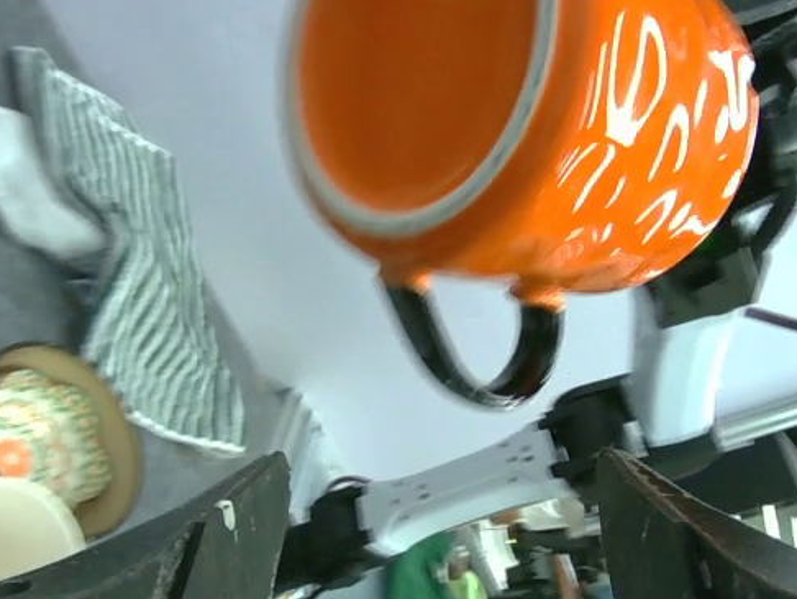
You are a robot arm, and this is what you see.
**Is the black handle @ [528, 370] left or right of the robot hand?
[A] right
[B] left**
A

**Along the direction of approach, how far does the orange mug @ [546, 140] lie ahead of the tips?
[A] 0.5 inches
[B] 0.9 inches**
B

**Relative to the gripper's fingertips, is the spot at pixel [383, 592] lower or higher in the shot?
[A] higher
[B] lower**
B

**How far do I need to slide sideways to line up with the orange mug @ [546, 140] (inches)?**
Right: 0.7 inches

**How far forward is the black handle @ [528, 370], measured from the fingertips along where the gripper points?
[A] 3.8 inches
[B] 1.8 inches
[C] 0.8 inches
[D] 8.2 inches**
B

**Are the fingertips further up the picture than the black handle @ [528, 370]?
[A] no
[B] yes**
A

